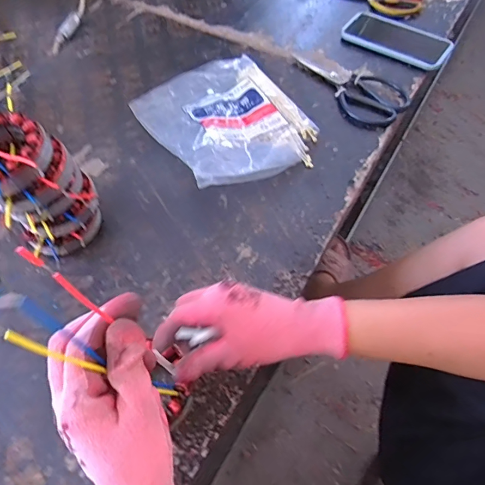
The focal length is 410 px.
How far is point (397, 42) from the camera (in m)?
0.682
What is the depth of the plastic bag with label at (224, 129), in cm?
58.1
